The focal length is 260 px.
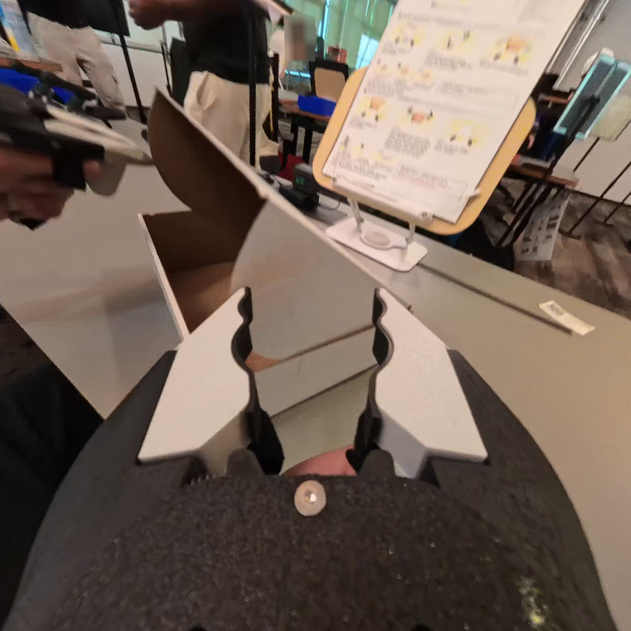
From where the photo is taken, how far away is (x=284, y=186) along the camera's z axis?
768mm

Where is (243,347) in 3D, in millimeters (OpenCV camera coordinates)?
(-27, 12, 101)

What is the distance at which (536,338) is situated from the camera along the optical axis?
47.3 cm

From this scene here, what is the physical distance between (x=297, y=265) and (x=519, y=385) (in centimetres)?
39.9

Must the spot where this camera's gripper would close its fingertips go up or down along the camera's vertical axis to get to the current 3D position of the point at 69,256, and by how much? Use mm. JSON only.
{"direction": "up", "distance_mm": 82}

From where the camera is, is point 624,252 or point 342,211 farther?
point 624,252

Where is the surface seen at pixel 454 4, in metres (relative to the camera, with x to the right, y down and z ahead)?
(0.237, -0.532, 0.452)

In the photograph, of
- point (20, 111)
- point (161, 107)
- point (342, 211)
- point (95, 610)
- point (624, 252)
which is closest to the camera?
point (95, 610)

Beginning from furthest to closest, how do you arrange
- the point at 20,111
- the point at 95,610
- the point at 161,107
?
the point at 161,107, the point at 20,111, the point at 95,610

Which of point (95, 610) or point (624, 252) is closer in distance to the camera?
point (95, 610)

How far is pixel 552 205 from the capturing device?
6.187ft

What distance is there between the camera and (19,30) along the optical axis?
1.24m

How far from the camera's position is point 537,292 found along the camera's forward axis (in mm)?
599

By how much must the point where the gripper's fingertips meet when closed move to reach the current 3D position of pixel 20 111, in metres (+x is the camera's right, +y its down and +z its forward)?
(-0.250, -0.159, 0.073)

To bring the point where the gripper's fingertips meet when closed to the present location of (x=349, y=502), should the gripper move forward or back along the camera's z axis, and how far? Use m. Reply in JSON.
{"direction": "back", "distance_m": 0.103}

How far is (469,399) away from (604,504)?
37.6cm

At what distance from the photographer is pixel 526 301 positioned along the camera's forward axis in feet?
1.84

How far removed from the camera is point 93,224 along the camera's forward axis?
512mm

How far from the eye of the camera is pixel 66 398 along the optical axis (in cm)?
37.7

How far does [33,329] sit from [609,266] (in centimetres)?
395.3

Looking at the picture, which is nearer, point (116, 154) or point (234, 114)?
point (116, 154)

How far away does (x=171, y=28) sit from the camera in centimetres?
394.9

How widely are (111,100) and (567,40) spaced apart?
19.292ft

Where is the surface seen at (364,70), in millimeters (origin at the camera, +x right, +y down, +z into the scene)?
(94, -472, 510)

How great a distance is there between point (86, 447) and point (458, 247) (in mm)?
2471

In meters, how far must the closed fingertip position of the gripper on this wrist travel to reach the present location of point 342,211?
0.69

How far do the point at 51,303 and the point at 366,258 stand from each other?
0.54 meters
